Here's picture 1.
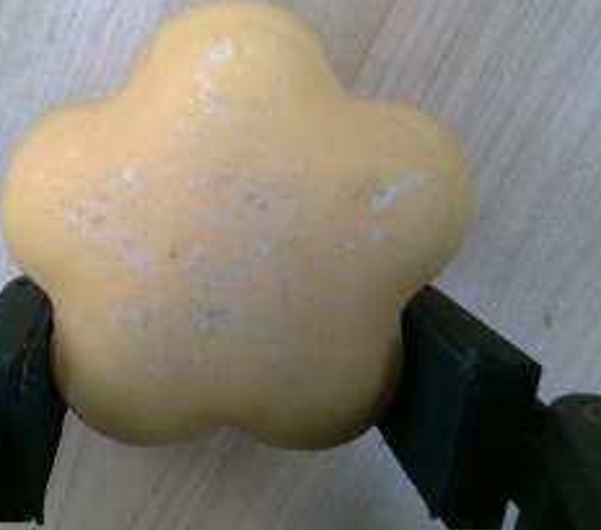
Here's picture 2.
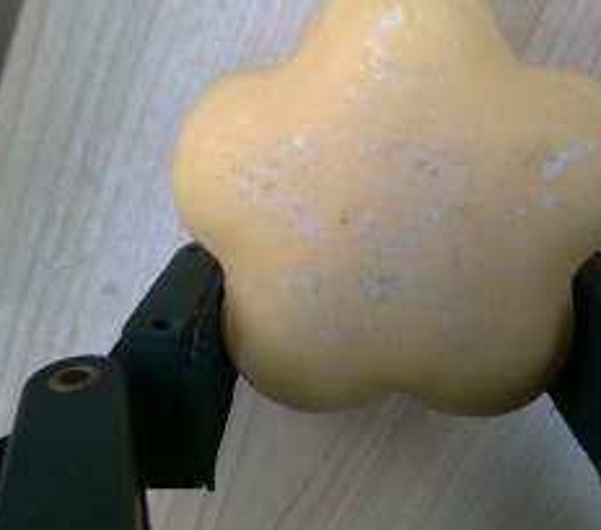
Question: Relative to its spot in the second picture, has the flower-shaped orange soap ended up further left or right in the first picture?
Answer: left

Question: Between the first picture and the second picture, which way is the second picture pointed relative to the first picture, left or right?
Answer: left

